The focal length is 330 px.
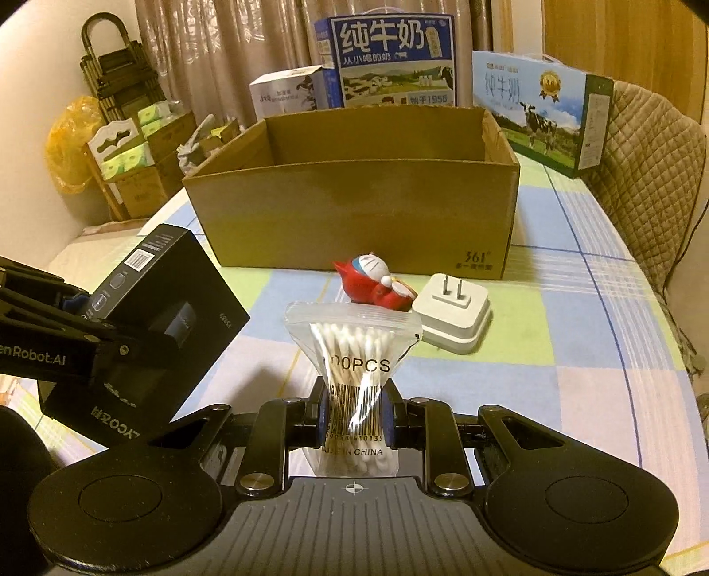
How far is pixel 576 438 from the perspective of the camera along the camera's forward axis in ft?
0.630

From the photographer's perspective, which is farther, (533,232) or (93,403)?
(533,232)

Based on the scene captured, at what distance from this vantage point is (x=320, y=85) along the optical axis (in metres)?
0.496

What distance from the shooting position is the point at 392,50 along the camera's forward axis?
0.417 meters

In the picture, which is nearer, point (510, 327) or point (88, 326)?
point (88, 326)

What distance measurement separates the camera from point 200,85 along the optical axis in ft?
4.644

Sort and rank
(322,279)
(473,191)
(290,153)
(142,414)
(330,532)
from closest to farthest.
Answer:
1. (330,532)
2. (142,414)
3. (473,191)
4. (322,279)
5. (290,153)

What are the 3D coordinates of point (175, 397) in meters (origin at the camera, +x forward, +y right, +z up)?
(0.162, -0.100, -0.051)

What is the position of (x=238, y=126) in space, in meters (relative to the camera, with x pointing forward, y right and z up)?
(1.155, -0.472, 0.734)

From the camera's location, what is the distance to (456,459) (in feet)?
0.211

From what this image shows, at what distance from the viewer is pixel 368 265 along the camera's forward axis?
0.293 metres

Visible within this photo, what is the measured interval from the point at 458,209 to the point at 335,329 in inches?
7.34

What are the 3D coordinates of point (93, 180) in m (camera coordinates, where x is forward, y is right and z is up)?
(1.137, -1.245, 0.604)

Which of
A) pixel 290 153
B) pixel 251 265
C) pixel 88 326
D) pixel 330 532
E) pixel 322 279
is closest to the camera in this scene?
pixel 330 532

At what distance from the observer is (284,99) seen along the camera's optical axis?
51.4cm

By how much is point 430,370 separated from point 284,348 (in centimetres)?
12.9

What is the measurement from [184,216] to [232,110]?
1405 millimetres

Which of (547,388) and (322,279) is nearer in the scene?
(547,388)

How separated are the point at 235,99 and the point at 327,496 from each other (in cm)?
193.9

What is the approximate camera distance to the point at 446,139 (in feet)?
1.349

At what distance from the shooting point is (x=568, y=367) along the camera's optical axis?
0.773 ft

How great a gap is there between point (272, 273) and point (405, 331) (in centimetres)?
25.7

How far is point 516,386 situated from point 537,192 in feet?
1.172
